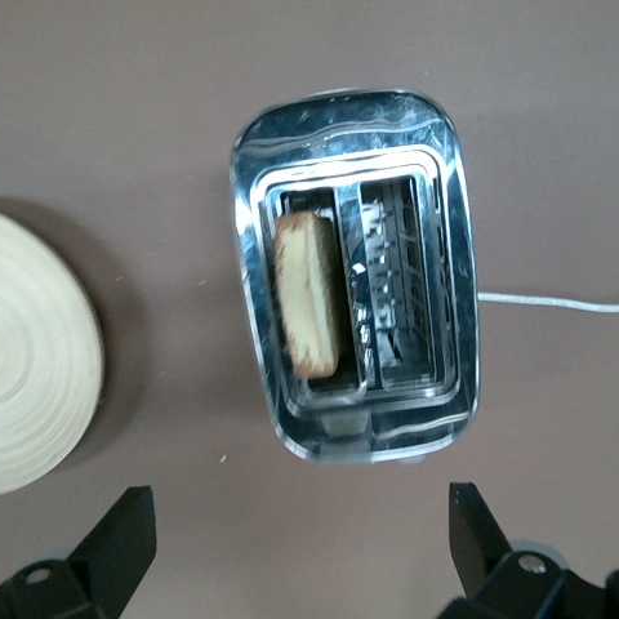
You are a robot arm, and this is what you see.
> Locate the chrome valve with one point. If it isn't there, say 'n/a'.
n/a
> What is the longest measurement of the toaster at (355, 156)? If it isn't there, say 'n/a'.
24.8 centimetres
